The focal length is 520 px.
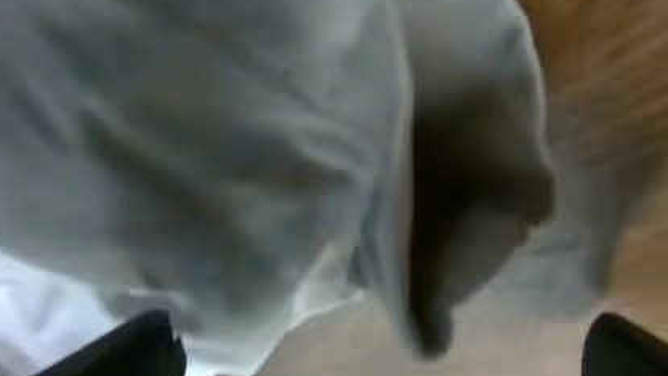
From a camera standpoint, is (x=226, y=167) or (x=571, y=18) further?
(x=226, y=167)

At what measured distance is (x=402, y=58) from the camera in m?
0.069

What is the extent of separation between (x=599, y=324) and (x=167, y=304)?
0.086 m

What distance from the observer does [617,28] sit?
0.186ft

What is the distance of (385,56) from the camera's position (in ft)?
0.227

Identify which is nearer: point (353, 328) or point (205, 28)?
point (205, 28)

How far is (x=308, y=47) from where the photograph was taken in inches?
2.84

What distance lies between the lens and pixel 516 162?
0.075m

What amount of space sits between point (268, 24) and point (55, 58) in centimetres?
3.8

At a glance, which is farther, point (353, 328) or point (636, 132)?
point (353, 328)

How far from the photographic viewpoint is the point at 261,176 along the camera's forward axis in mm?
91

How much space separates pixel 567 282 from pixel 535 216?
0.83 inches

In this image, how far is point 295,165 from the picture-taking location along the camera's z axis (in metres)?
0.087

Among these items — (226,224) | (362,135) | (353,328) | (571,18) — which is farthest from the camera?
(353,328)

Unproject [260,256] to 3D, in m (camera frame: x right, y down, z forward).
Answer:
(-0.014, 0.013, 0.104)

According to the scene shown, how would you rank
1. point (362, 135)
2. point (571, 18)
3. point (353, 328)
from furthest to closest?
point (353, 328), point (362, 135), point (571, 18)

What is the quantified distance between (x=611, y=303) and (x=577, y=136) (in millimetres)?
41

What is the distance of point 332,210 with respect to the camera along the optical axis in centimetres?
9.2

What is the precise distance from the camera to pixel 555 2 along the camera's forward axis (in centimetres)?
5.8

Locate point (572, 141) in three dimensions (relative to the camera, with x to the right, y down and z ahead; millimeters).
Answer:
(34, -7, 71)

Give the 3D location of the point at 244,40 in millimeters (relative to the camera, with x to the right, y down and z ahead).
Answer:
(-13, -21, 75)

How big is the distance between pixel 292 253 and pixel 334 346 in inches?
2.28
